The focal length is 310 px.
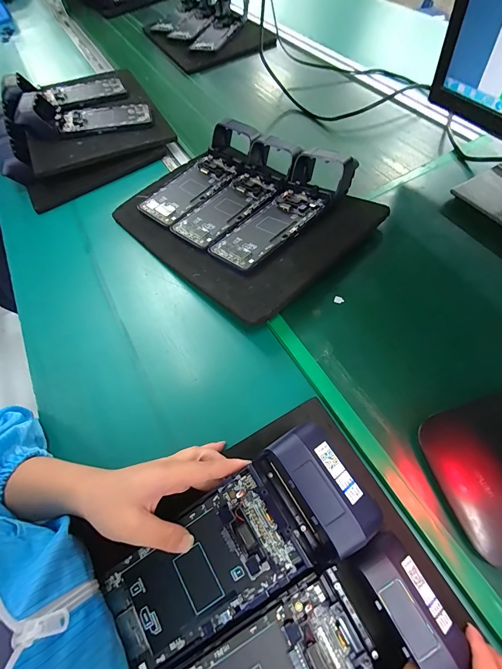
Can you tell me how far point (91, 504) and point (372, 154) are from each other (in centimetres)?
72.6

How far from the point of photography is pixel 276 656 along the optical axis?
0.718 ft

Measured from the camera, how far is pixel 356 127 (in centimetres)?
59.0

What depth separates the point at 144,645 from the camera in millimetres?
228

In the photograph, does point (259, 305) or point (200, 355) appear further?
point (200, 355)

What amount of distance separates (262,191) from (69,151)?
1.143ft

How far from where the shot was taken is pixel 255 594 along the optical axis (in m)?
0.222

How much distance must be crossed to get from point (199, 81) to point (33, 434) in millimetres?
836

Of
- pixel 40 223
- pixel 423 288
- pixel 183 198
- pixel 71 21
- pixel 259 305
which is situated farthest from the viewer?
pixel 71 21

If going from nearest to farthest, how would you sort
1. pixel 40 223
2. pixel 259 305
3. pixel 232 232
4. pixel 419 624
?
1. pixel 419 624
2. pixel 259 305
3. pixel 232 232
4. pixel 40 223

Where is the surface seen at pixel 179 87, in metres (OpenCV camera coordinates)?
(-0.172, -0.597, 0.749)

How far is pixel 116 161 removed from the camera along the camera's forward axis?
544 millimetres

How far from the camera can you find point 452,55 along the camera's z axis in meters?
0.375

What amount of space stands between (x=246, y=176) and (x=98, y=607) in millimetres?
512

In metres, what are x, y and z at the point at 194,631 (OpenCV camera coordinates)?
(-0.041, 0.215, 0.224)

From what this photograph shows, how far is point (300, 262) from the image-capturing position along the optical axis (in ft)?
1.191

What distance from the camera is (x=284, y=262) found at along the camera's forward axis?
0.368 metres

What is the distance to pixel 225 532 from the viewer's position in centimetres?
23.3

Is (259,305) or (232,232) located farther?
(232,232)

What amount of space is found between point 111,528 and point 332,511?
0.519 feet

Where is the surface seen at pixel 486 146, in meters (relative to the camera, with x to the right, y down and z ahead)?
(0.352, -0.281, 0.464)

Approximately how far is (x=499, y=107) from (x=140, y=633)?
2.064ft
